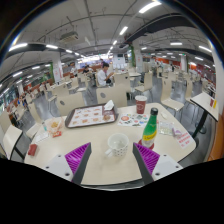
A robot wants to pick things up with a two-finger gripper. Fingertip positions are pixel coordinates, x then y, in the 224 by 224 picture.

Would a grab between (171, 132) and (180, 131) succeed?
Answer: Yes

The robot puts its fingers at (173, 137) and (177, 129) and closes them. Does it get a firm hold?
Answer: Yes

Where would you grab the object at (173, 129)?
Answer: [[171, 131], [182, 134]]

